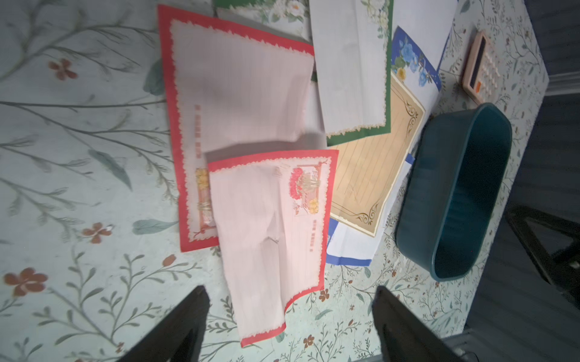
Along where the gripper points, the separation between its tips and the stationery paper at 270,190 is 10 cm.
The stationery paper at 270,190 lies to the gripper's left.
